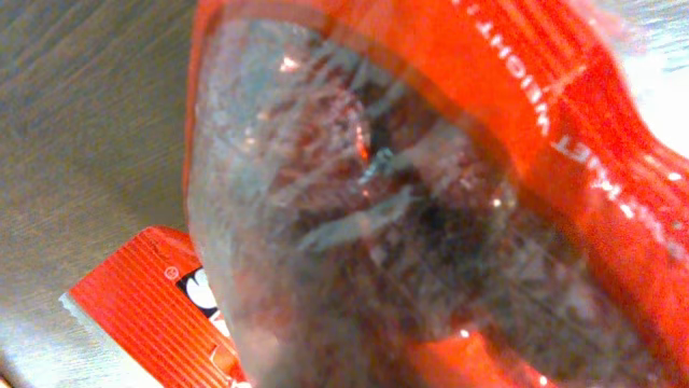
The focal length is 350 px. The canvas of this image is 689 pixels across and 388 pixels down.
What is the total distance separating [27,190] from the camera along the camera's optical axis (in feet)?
0.456

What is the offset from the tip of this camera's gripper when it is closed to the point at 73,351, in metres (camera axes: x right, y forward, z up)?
(-0.151, 0.100, -0.055)

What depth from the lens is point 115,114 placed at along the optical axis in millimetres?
112

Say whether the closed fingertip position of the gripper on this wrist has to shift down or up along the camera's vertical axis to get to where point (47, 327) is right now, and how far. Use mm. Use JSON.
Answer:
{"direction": "down", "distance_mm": 38}

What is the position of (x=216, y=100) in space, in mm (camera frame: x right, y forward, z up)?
(-35, 99, 26)

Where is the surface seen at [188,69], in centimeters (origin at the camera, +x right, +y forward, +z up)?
(-4.4, 9.9, 3.5)

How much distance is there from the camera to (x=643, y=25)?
72mm

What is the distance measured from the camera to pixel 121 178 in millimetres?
125

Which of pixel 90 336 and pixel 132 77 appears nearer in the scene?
pixel 132 77

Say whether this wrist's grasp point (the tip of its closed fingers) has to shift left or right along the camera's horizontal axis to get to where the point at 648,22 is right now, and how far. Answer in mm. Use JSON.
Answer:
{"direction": "right", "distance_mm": 64}

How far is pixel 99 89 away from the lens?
109 millimetres

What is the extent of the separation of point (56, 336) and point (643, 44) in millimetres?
274

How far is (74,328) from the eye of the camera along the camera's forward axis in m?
0.182

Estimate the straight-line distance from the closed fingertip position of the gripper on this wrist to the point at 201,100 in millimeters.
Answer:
74

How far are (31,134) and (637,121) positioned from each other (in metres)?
0.185

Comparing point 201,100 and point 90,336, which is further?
point 90,336

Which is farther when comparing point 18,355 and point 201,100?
point 18,355

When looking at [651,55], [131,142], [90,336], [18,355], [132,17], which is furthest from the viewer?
[18,355]

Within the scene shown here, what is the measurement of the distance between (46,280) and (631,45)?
0.237 metres

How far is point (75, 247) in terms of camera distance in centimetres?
15.0

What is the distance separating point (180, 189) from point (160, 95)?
0.032 m

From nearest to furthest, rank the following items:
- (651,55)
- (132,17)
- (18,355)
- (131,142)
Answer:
(651,55) < (132,17) < (131,142) < (18,355)

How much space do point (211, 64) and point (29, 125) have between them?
0.262ft

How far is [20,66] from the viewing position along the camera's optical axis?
11.2 cm

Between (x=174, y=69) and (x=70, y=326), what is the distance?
0.164 meters

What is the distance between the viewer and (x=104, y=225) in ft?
0.455

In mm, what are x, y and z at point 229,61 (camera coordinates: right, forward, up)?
(-30, 95, 36)
